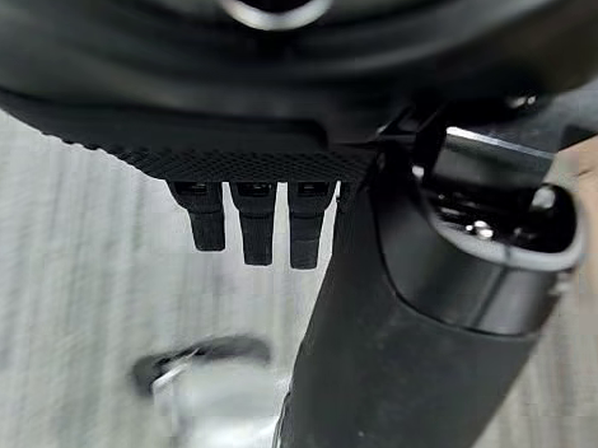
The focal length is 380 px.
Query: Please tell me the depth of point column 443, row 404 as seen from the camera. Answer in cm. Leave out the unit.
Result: 6.2
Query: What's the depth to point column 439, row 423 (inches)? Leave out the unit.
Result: 2.5
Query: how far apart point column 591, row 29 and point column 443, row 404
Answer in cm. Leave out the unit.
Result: 5.5
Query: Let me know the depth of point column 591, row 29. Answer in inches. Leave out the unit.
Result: 1.8
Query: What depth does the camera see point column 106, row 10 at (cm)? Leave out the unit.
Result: 4.9
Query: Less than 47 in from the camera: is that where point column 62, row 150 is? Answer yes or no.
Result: yes
